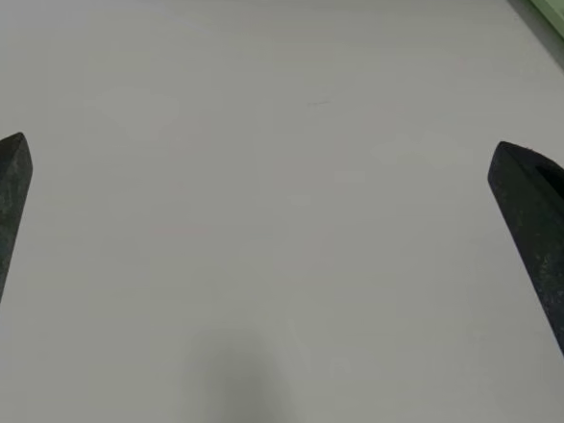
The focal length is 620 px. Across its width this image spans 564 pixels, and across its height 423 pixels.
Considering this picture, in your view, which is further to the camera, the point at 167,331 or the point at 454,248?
the point at 454,248

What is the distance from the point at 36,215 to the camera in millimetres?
261

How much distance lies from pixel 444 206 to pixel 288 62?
5.35 inches

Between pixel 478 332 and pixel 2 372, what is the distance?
0.17 metres

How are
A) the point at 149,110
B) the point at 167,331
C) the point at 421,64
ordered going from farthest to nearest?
the point at 421,64 > the point at 149,110 > the point at 167,331

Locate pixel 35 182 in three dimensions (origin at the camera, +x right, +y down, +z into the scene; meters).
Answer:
(-0.115, -0.014, 0.277)

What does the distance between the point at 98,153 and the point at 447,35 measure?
22.3 centimetres

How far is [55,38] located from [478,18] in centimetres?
26.8

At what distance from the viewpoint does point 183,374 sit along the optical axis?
0.21m

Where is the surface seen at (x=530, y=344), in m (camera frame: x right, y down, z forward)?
(0.084, 0.045, 0.225)

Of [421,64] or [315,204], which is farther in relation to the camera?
[421,64]

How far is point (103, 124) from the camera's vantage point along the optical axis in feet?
1.02

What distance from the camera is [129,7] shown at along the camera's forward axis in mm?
409

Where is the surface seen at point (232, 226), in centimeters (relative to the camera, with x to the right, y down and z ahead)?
(-2.2, 0.6, 26.1)

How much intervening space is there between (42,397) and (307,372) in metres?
0.09

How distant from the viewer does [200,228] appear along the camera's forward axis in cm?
25.9

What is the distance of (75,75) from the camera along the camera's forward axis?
345 millimetres

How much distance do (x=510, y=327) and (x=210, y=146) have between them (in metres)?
0.15

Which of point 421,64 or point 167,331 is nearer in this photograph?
point 167,331

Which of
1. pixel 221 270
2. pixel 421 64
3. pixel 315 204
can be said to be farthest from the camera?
pixel 421 64

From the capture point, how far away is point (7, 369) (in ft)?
0.68

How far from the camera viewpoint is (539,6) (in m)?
0.40

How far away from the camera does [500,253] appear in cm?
25.6
